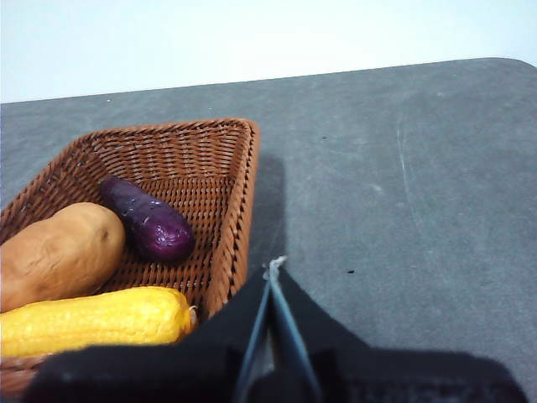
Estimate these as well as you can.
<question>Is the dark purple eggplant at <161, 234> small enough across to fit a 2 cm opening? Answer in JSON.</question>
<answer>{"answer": false}</answer>
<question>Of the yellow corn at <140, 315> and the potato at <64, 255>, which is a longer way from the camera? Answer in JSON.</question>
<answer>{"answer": "potato"}</answer>
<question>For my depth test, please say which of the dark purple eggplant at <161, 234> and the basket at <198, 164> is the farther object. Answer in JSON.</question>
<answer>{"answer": "basket"}</answer>
